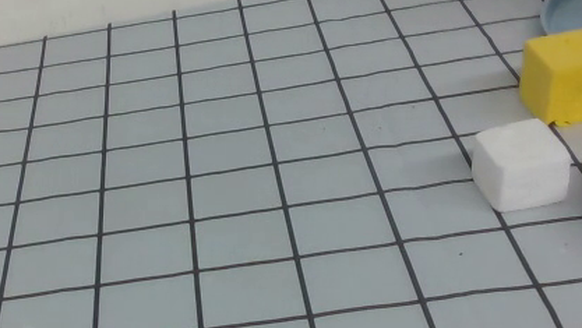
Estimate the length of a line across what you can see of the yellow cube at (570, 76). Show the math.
True span ≈ 4.8 cm
Edges: (570, 31), (570, 123)
Apparent span = 123 - 31 = 92 px
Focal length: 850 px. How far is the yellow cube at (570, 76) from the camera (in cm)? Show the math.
Distance from the camera = focal length × true span / apparent span = 850 × 4.8 / 92 = 44.3 cm
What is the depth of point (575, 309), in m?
0.340
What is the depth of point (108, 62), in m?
0.577
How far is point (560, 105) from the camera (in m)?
0.434
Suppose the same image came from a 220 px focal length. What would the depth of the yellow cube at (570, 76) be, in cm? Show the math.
Distance from the camera = focal length × true span / apparent span = 220 × 4.8 / 92 = 11.5 cm
